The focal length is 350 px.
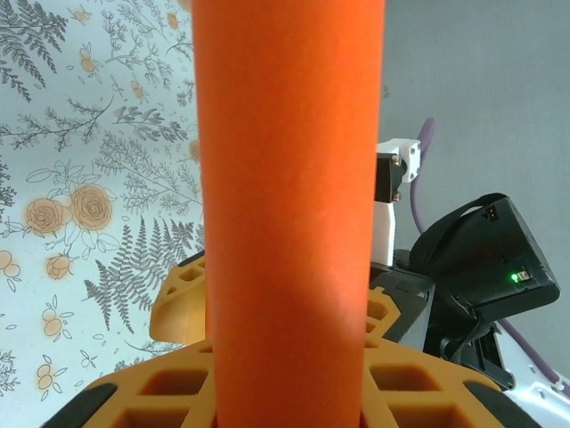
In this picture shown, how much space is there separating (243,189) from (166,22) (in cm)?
46.4

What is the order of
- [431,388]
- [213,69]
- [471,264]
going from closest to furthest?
[213,69]
[431,388]
[471,264]

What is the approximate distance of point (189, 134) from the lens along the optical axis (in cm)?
43.8

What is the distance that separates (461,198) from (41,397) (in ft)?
2.30

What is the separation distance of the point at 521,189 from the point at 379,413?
728mm

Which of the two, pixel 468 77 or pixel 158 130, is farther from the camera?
pixel 468 77

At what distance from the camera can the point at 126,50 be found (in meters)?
0.36

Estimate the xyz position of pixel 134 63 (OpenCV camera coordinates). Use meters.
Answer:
(-0.154, -0.158, 0.366)

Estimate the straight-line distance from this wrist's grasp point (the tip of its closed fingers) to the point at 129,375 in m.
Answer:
0.04

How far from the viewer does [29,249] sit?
9.77 inches

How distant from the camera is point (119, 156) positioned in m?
0.33

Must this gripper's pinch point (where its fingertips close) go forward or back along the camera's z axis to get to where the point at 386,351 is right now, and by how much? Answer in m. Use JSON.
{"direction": "back", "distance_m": 0.018}

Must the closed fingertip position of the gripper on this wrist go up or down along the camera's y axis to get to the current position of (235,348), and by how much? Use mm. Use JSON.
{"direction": "up", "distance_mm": 16}

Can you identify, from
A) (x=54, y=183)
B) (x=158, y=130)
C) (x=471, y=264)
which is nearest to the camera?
(x=471, y=264)

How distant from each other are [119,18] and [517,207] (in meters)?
0.69

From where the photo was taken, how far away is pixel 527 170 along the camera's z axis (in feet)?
2.07

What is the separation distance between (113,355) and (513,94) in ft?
2.40

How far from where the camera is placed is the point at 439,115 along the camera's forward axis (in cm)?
67.6

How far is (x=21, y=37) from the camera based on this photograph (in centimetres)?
26.1

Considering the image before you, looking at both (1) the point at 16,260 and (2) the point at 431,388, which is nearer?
(2) the point at 431,388

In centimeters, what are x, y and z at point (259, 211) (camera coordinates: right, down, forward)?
(-0.3, 0.0, 4.4)

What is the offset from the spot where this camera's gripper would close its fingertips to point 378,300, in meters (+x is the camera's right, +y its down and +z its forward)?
(0.038, 0.000, 0.050)

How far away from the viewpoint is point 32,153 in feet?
0.84

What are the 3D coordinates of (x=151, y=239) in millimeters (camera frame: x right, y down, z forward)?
(-132, 26, 358)

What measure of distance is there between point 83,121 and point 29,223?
101 mm

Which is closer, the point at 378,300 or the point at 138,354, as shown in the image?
the point at 378,300

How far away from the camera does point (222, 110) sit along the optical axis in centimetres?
4.4
